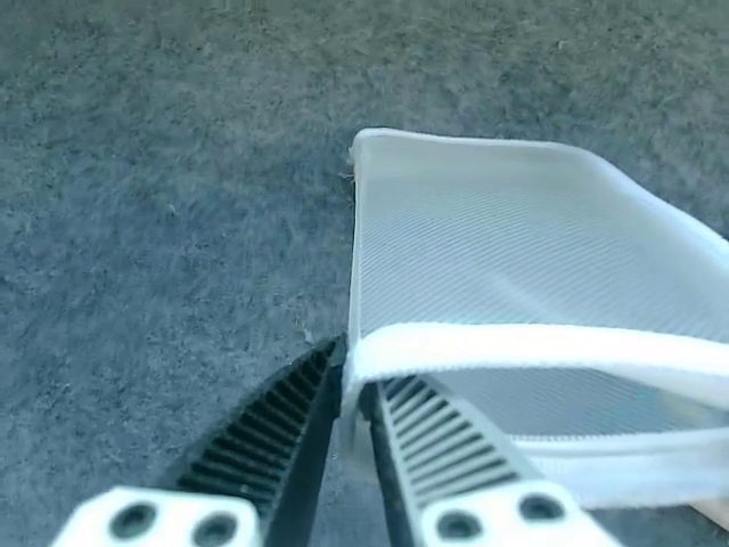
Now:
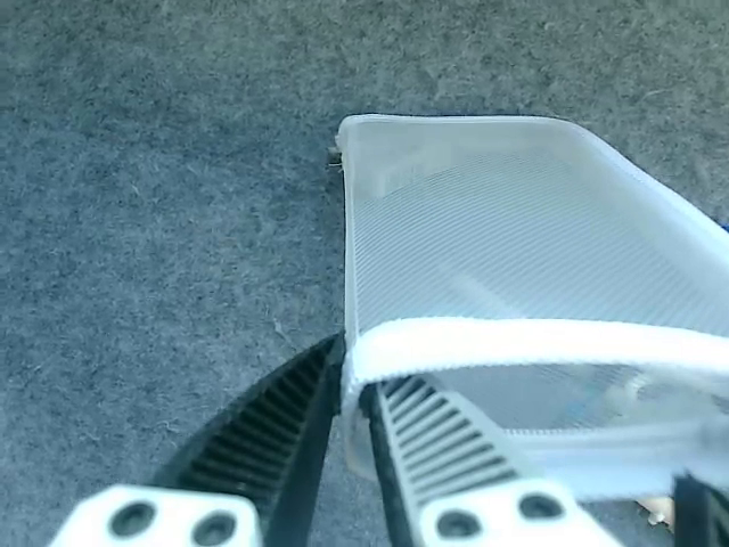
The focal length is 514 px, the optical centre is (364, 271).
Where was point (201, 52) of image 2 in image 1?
[238, 85]
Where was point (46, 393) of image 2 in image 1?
[72, 413]
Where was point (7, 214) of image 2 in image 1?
[50, 238]
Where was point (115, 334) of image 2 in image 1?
[145, 350]
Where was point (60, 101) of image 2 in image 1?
[108, 134]
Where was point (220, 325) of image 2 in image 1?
[250, 338]
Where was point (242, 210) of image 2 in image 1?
[273, 224]
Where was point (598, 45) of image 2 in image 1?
[612, 58]
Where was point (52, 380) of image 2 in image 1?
[80, 399]
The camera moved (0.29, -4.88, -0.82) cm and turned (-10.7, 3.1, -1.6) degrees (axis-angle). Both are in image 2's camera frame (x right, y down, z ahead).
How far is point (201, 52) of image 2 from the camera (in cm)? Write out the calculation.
In image 1: (238, 85)
Lens distortion: small
With the camera's turn undone = (238, 85) rotated by (10.7, -3.1, 1.6) degrees = (202, -41)
Shift in y = -41 - 52 = -93 px
Pixels from centre = -41 - 271 = -312 px
Depth = (focal length * move down - pixels from centre * move ahead) / shift = (514 * (-4.88) - (-312) * (-0.82)) / (-93) = (-2508.32 - 255.84) / (-93) = -2764.16 / (-93) = 29.7 cm
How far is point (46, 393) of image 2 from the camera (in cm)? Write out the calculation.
In image 1: (72, 413)
Lens distortion: small
With the camera's turn undone = (72, 413) rotated by (10.7, -3.1, 1.6) degrees = (42, 308)
Shift in y = 308 - 393 = -85 px
Pixels from centre = 308 - 271 = 37 px
Depth = (focal length * move down - pixels from centre * move ahead) / shift = (514 * (-4.88) - 37 * (-0.82)) / (-85) = (-2508.32 - (-30.34)) / (-85) = -2477.98 / (-85) = 29.2 cm
